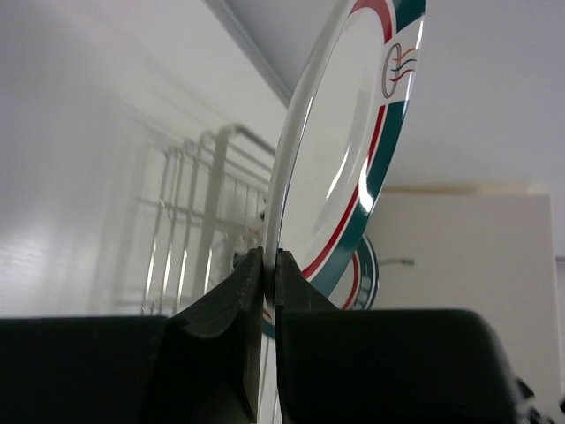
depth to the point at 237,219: 52 cm
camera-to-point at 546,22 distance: 48 cm
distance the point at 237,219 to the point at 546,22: 52 cm
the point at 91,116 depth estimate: 31 cm
